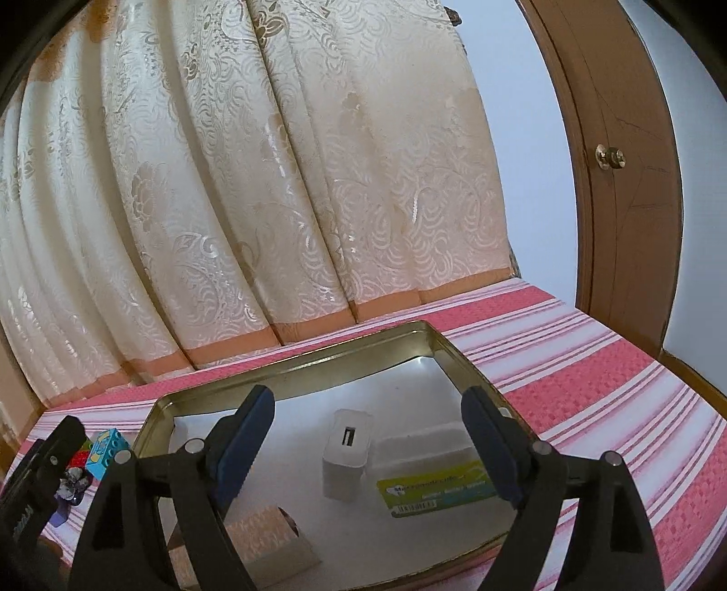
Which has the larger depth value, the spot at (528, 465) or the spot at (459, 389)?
the spot at (459, 389)
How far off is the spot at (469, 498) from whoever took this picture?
12.2cm
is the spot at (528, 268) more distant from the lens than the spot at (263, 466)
yes
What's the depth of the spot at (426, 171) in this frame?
30.6cm
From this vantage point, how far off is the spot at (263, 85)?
22.1cm
